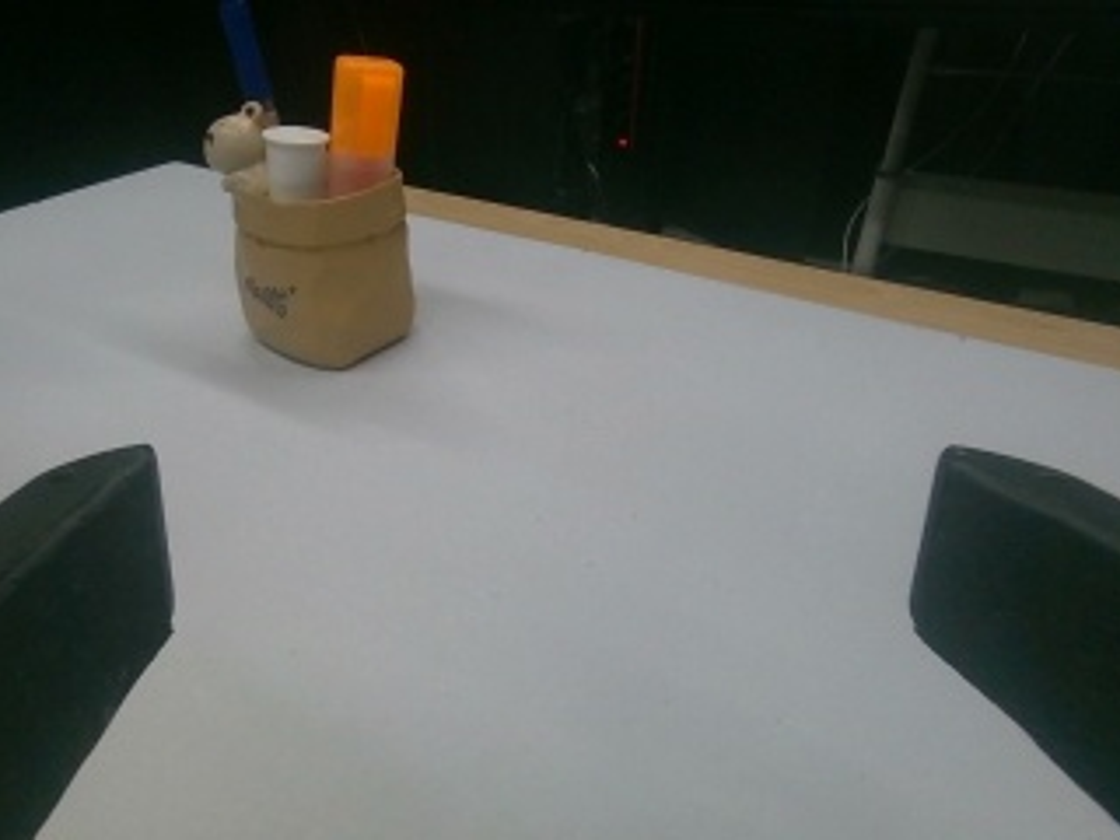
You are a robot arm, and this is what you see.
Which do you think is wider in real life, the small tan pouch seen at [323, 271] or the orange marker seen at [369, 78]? The small tan pouch.
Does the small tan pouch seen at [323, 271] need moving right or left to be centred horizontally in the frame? Right.
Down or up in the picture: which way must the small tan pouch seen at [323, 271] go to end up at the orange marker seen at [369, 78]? Up.
